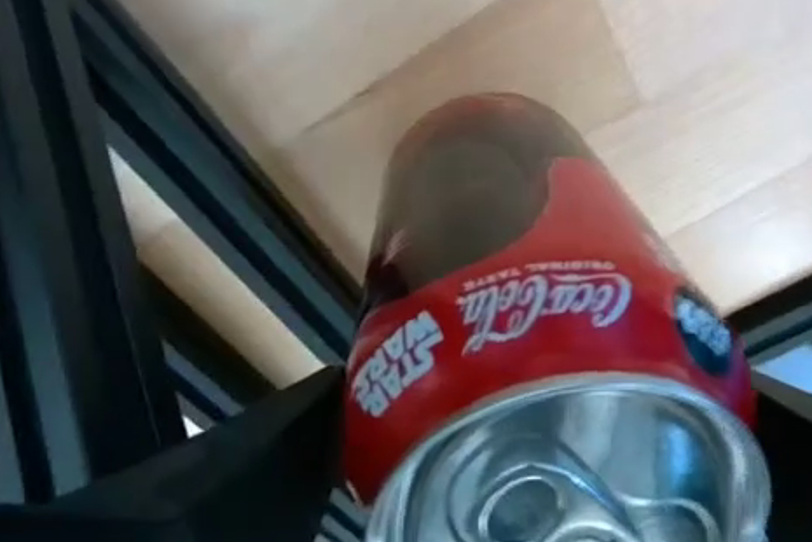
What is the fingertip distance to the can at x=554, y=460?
0.038 m

